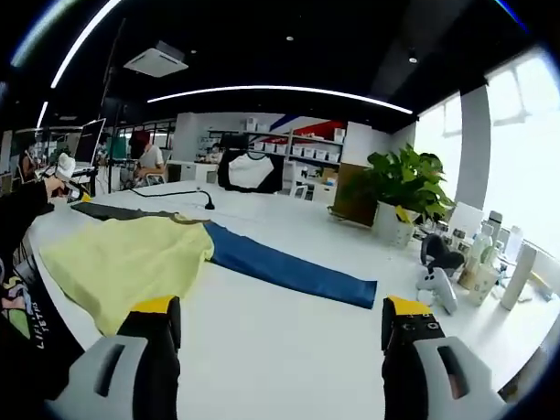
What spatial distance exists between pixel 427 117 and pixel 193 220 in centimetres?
428.5

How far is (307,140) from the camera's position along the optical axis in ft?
16.70

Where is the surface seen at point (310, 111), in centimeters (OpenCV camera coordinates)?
(88.9, -289.6, 506.6)

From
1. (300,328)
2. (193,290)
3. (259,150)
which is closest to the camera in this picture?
(300,328)

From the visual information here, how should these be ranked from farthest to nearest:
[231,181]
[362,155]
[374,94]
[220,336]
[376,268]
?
[362,155] → [374,94] → [231,181] → [376,268] → [220,336]

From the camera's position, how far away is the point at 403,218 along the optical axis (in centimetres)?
54.9

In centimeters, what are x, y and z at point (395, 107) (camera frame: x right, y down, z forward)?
(236.6, -211.5, 301.8)

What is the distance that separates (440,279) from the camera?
0.884 ft

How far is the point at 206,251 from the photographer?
0.34m

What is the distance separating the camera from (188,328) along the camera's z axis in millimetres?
176

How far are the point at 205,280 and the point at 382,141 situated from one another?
5.72 meters

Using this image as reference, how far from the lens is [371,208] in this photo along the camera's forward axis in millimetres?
778

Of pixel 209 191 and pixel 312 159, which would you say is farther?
pixel 312 159

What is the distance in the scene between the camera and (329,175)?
10.138 feet

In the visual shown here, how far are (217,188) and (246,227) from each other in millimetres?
666

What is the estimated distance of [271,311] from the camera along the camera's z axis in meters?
0.24

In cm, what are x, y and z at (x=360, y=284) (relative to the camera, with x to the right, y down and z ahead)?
(15.0, 13.9, 32.1)

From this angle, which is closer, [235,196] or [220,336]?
[220,336]

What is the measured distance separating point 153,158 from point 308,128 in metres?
4.32

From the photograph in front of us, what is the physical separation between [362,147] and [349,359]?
17.931 feet

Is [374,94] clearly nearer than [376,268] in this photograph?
No

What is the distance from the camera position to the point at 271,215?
719mm

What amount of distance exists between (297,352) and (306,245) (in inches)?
12.93
